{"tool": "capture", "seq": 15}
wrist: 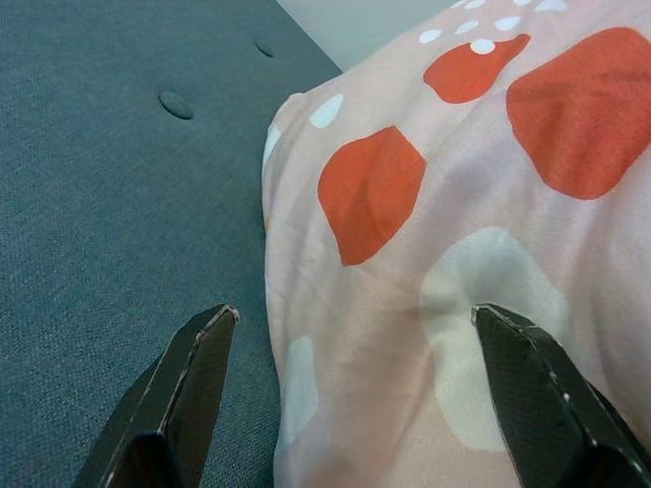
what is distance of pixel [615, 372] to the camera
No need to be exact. ~9 cm
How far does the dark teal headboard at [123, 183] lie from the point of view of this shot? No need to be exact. ~24 cm
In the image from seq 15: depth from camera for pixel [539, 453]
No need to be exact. ~8 cm
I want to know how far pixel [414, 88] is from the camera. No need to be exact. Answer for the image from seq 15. ~18 cm
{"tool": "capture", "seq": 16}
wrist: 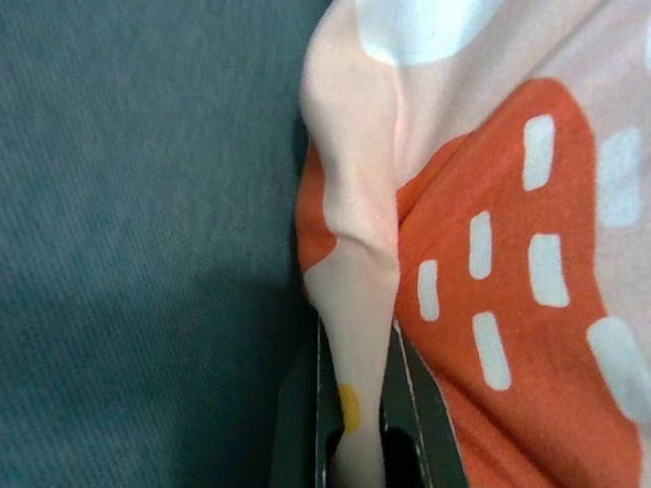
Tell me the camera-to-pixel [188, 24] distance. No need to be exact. ~11 cm
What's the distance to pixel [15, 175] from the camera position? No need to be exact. ~8 cm
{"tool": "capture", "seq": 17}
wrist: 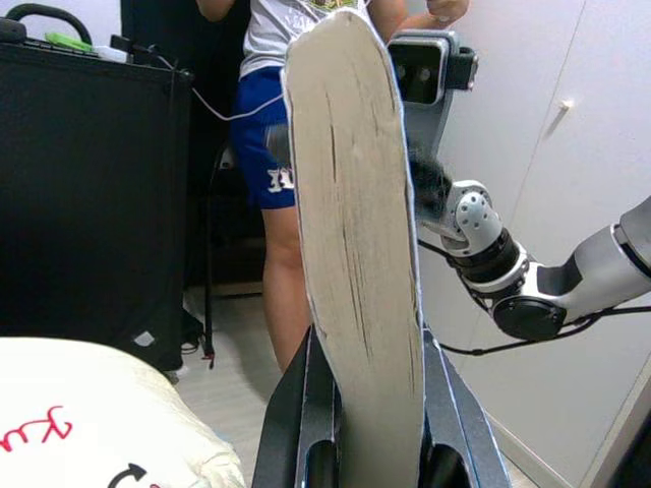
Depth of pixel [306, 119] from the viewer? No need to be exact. ~6 cm
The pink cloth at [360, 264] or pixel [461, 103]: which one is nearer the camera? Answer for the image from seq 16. The pink cloth at [360, 264]
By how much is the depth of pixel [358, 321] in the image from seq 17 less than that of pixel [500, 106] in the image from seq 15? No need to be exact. 6 cm
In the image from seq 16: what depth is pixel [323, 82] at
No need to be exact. ~9 cm
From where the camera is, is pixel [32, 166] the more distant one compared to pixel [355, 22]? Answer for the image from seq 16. No
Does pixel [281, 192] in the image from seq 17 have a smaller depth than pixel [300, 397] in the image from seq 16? No
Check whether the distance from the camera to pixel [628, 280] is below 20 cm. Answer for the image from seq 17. No
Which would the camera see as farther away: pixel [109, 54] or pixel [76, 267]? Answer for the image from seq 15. Pixel [109, 54]
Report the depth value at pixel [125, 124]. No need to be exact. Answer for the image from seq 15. ~27 cm
